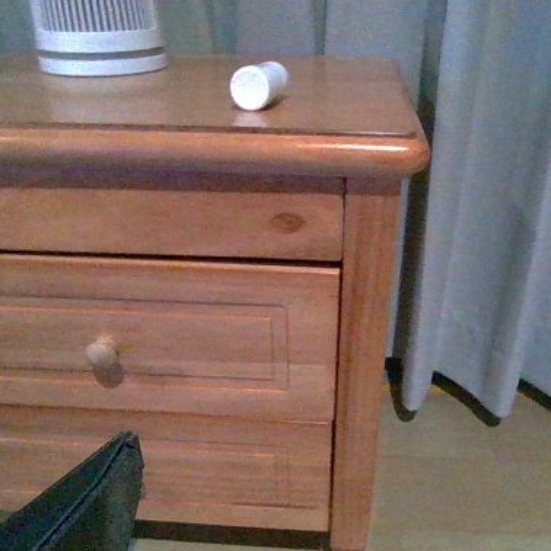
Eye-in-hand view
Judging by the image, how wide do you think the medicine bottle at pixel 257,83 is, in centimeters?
3 cm

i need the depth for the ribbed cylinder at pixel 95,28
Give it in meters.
0.55 m

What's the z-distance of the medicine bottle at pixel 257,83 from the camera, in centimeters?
42 cm

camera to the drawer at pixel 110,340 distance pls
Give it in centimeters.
48 cm

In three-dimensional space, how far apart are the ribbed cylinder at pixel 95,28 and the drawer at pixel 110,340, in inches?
12 in

